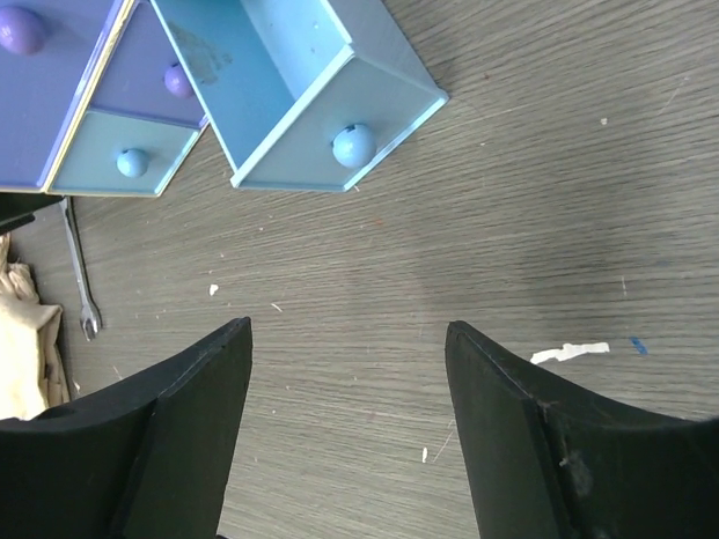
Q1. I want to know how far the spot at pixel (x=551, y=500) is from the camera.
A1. About 69 mm.

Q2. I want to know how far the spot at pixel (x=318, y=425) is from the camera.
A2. About 272 mm.

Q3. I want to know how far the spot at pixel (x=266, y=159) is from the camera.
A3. About 178 mm.

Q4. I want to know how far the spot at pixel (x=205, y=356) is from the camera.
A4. About 106 mm.

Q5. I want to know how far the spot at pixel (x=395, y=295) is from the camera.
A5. About 233 mm.

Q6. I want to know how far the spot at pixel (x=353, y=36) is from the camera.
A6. About 153 mm.

